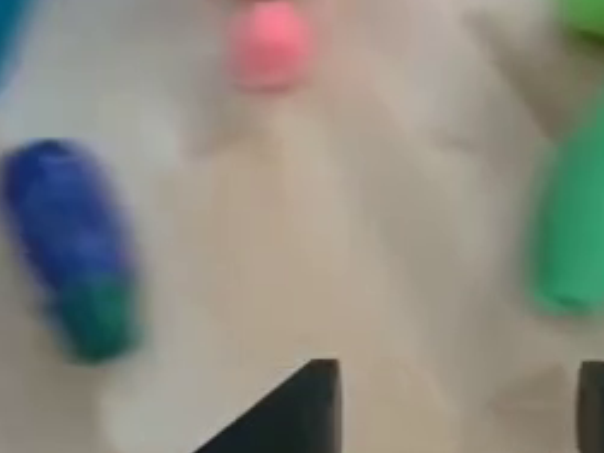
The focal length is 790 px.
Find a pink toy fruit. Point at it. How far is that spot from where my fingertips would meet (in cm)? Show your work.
Where the fingertips would meet: at (479, 395), depth ≈ 10.9 cm
Pink toy fruit: at (273, 42), depth ≈ 28.5 cm
Forward = object depth − fingertip depth = 28.5 − 10.9 = 17.6 cm
Right of the fingertips ≈ -5.8 cm
Down from the fingertips ≈ -9.8 cm
Distance = √(forward² + right² + down²) = √(17.6² + (-5.8)² + (-9.8)²) = 21.0 cm
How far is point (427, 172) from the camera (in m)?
0.287
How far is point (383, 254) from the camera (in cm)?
27.2
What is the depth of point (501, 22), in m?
0.319
